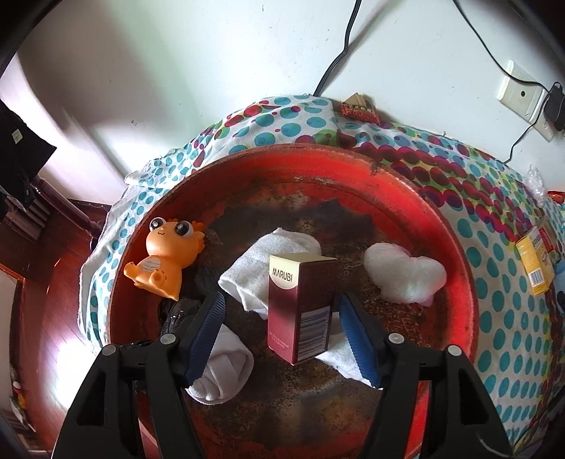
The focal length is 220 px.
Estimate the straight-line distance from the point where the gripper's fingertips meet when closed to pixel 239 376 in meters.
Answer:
0.071

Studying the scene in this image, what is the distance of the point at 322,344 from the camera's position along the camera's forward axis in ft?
0.391

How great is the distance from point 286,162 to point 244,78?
0.651 ft

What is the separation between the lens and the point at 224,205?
0.225 metres

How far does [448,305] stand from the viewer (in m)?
0.147

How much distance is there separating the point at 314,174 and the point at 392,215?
0.306 ft

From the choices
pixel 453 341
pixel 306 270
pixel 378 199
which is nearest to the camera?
pixel 306 270

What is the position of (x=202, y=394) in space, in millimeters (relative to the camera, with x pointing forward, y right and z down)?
(110, -52, 102)

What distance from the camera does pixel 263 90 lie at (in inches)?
11.56

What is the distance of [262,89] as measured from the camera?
293 mm

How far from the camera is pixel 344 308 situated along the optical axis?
0.332 feet

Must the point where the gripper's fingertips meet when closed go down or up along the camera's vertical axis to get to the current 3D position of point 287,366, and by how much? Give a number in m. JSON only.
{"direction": "down", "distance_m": 0.066}

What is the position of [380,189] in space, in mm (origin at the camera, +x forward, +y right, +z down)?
(198, 99, -51)

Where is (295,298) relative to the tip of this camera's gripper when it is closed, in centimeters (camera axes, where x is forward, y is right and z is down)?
(-2.4, 0.7, -0.5)

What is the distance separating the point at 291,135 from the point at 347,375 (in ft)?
0.807

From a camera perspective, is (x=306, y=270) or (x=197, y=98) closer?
(x=306, y=270)

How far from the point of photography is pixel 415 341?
5.78 inches

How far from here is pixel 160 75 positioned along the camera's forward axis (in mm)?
272

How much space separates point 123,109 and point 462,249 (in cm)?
66.4

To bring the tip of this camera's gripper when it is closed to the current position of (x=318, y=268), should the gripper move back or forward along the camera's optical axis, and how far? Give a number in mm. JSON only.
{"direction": "back", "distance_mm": 21}

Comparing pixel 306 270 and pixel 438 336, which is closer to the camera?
pixel 306 270

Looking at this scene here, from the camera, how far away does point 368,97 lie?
0.852ft

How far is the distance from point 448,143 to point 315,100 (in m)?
0.227

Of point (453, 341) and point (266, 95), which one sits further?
point (266, 95)

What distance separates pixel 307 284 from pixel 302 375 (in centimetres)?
9.4

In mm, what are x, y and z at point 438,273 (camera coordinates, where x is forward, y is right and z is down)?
(136, 122, 26)

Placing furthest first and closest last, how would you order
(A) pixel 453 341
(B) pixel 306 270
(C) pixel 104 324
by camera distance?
(C) pixel 104 324, (A) pixel 453 341, (B) pixel 306 270
